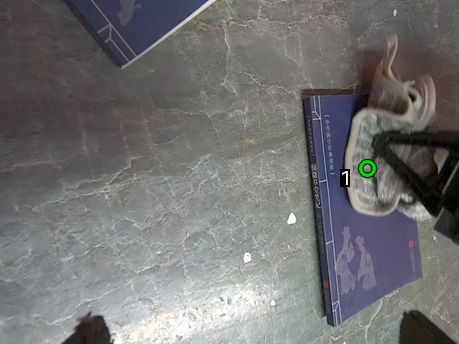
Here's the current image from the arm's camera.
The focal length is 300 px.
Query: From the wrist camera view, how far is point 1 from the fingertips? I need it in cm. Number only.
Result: 21.3
